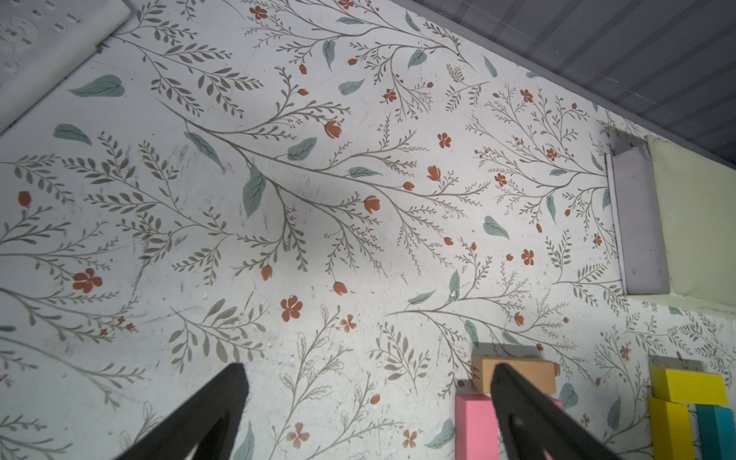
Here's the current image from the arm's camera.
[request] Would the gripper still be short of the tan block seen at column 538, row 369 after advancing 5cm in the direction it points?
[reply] yes
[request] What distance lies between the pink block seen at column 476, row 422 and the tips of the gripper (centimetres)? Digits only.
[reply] 15.8
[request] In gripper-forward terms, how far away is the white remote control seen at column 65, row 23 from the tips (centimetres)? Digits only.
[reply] 15.9
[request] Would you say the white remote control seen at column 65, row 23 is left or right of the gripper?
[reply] left
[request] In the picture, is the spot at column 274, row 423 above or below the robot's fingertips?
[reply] below
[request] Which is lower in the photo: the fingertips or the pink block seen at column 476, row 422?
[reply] the pink block seen at column 476, row 422
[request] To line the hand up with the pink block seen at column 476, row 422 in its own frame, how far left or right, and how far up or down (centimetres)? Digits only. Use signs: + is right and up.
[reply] (8.3, -12.4)
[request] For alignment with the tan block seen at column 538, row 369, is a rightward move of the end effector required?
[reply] yes
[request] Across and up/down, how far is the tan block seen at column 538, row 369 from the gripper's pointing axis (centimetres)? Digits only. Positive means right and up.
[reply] (14.7, -11.4)
